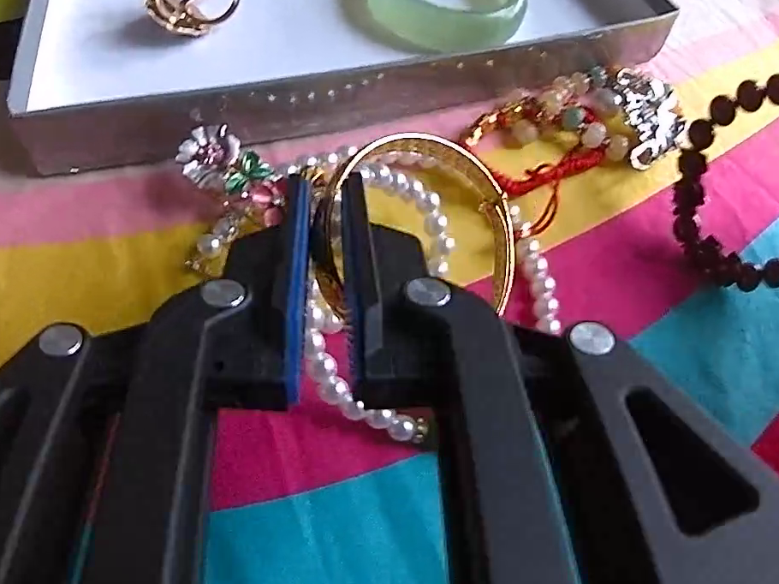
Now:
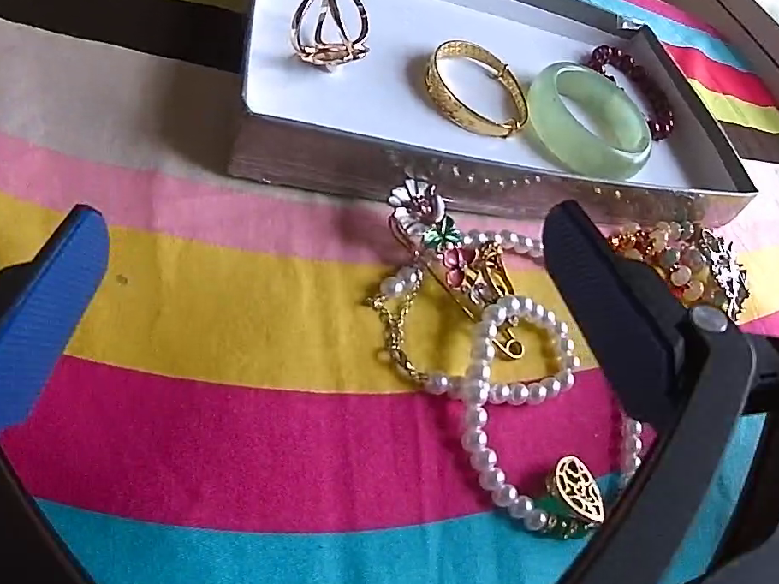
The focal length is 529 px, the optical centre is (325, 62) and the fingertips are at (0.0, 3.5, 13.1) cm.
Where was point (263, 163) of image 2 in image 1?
[60, 155]
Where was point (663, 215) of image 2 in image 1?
[561, 68]
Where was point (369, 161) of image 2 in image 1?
[158, 119]
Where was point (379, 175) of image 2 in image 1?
[178, 130]
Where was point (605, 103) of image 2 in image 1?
out of view
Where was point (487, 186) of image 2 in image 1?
[314, 101]
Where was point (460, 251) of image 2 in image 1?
[275, 185]
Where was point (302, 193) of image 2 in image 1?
[112, 171]
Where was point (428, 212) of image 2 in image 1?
[221, 157]
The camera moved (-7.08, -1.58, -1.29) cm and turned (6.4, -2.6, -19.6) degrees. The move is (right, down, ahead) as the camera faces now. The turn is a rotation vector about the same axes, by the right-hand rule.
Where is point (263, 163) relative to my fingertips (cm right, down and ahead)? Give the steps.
In image 1: (60, 155)
Lens distortion: too large to triangulate
Estimated depth ≈ 17.3 cm
Right of the camera = (x - centre x) · depth / focal length = (263 - 325) · 17.3 / 529 = -2.0 cm
Down from the camera = (y - centre y) · depth / focal length = (163 - 62) · 17.3 / 529 = 3.3 cm
Offset = (right, down, depth) - fingertips = (-2.0, 3.3, 17.3) - (0.0, 3.5, 13.1) = (-2.0, -0.2, 4.2) cm
Between the fingers? no
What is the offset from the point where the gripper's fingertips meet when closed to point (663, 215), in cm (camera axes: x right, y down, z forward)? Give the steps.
In image 1: (561, 68)
Lens distortion: too large to triangulate
Estimated depth ≈ 21.4 cm
Right of the camera ≈ 16.7 cm
Down from the camera ≈ 7.6 cm
Offset = (right, down, depth) - fingertips = (16.7, 7.6, 21.4) - (0.0, 3.5, 13.1) = (16.7, 4.1, 8.3) cm
Between the fingers? no
